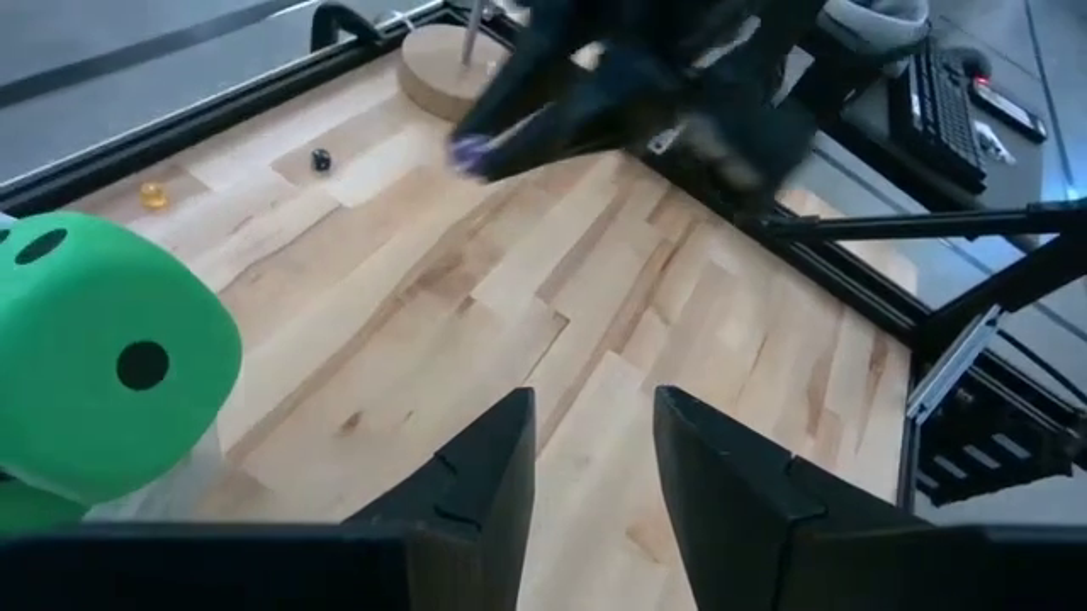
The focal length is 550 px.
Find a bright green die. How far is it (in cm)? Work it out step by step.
Location: (119, 331)
Edges: (120, 226), (120, 496)
Size in pixels = 496 - 226 = 270 px
Real size ≈ 9.2 cm
Depth = focal length × real size / size in pixels = 550 × 9.2 / 270 = 18.7 cm
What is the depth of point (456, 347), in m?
0.465
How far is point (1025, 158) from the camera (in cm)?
101.4
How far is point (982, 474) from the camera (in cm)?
72.9
